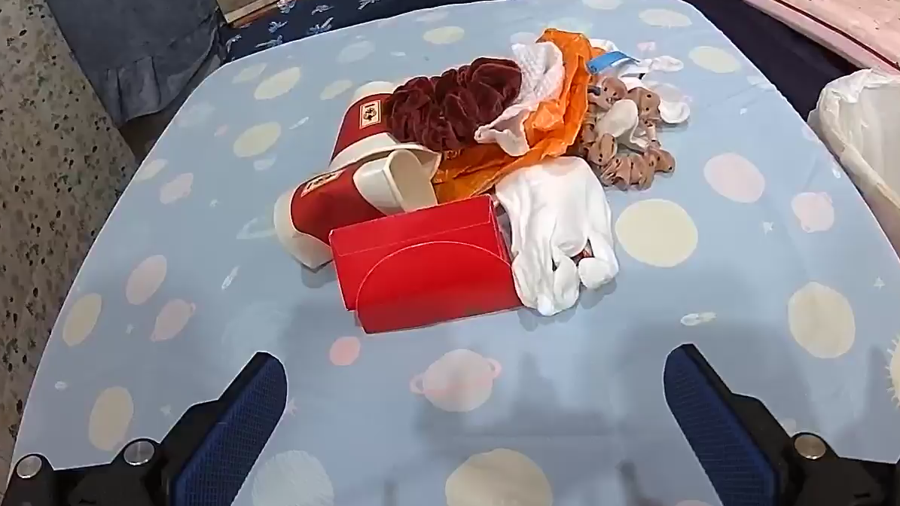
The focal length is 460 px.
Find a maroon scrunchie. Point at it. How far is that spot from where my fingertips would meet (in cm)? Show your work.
Where the fingertips would meet: pixel (470, 336), depth ≈ 13.1 cm
Maroon scrunchie: pixel (451, 102), depth ≈ 25.8 cm
Ahead = object depth - fingertip depth = 25.8 - 13.1 = 12.7 cm
Right of the fingertips ≈ -1.1 cm
Down from the fingertips ≈ -9.9 cm
Straight-line distance = √(ahead² + right² + down²) = √(12.7² + (-1.1)² + (-9.9)²) = 16.1 cm
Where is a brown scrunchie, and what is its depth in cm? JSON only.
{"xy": [629, 160], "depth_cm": 28.9}
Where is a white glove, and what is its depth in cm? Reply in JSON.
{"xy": [563, 227], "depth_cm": 24.4}
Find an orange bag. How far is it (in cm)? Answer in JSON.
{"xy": [549, 119], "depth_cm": 25.2}
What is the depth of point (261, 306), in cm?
26.9
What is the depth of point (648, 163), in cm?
28.7
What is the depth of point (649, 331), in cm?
22.3
